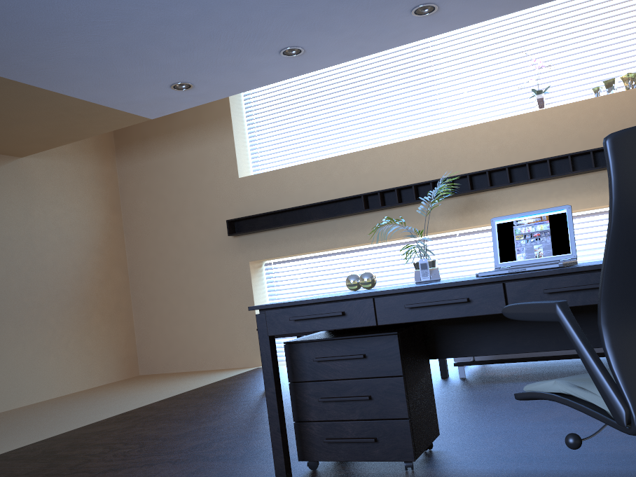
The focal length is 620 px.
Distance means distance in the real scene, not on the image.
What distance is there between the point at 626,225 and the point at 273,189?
6.95 metres

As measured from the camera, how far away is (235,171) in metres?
8.42

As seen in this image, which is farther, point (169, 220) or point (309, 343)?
point (169, 220)

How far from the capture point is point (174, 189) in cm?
885

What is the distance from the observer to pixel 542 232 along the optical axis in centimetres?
297

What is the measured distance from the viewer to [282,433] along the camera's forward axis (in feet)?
9.94

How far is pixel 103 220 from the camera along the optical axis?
8895mm

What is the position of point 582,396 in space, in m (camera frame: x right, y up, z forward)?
(0.67, -0.40, 1.56)

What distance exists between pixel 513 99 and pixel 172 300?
526 centimetres

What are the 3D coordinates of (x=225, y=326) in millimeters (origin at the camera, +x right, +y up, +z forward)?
(-1256, -1204, 8448)

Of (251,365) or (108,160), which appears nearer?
(251,365)

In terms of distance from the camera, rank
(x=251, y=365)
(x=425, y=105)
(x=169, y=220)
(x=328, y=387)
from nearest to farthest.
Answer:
(x=328, y=387)
(x=425, y=105)
(x=251, y=365)
(x=169, y=220)

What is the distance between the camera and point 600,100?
6.50 meters

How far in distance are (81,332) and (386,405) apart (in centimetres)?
629

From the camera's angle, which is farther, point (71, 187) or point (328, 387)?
point (71, 187)

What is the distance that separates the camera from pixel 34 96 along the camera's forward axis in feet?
18.9

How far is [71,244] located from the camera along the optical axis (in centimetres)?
832

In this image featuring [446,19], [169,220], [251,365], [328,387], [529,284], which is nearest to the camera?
[529,284]

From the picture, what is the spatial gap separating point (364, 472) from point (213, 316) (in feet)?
18.8

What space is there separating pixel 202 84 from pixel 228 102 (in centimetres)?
248

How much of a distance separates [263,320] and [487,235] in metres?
4.85

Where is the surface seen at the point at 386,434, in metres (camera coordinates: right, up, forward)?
(0.33, -0.95, 2.99)

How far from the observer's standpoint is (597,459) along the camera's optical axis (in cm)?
282
